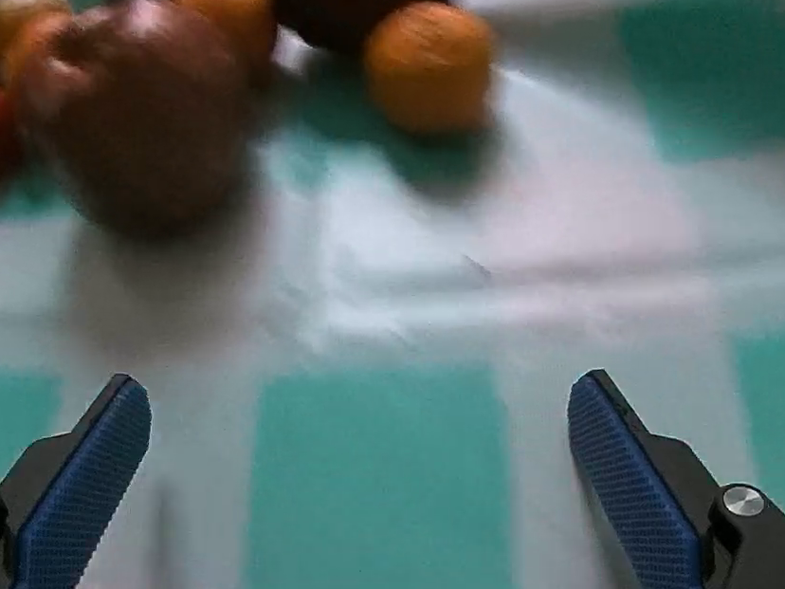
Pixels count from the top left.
If a tool sweeps the small orange at x=430, y=67 rightward in the camera image, does the small orange at x=430, y=67 get closer to the apple?
no
If the image is turned a quarter turn counterclockwise, does the apple end up lower or higher than the small orange at x=430, y=67?
lower
